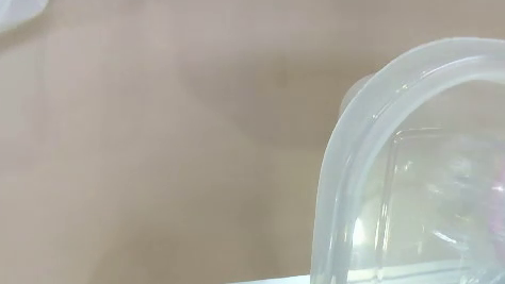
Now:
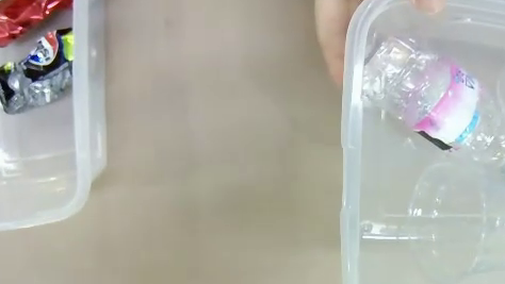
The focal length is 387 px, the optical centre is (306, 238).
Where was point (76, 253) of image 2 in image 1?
[9, 116]
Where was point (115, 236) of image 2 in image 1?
[50, 87]
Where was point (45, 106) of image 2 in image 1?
out of view
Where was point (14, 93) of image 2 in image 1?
out of view
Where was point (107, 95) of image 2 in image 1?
out of view
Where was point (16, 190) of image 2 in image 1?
out of view
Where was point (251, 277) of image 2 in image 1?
[209, 125]
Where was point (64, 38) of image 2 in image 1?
out of view
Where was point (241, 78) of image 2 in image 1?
out of view
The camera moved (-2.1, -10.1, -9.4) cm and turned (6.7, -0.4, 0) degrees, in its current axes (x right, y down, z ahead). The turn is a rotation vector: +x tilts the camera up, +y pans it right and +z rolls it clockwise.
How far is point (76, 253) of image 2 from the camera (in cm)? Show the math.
Match in image 1: (9, 116)
Lens distortion: too large to triangulate
Depth ≈ 38.5 cm
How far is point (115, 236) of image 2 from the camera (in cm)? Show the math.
Match in image 1: (50, 87)
Lens distortion: too large to triangulate
Depth ≈ 38.4 cm
